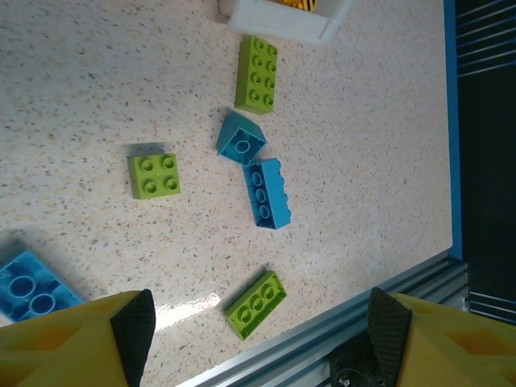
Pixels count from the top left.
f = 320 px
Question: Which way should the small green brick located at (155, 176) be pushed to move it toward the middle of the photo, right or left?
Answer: Right

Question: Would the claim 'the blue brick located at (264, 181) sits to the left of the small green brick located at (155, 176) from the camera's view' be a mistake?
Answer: Yes

